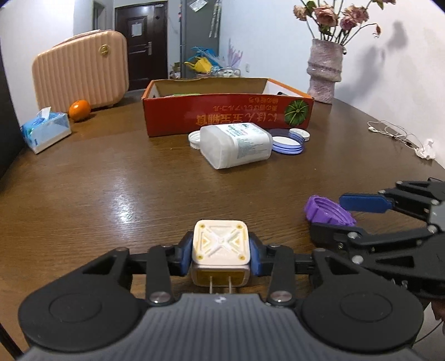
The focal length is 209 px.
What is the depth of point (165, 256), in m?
0.090
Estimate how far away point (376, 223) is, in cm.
18.8
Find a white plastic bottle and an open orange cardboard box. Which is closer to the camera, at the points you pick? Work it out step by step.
White plastic bottle: pixel (236, 146), depth: about 23.9 cm
Open orange cardboard box: pixel (223, 111), depth: about 33.3 cm
Depths: 23.9 < 33.3
Closer: white plastic bottle
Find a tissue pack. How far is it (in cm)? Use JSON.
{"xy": [46, 133], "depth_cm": 30.1}
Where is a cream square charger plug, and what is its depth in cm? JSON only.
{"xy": [221, 246], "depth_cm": 12.6}
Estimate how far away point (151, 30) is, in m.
3.260
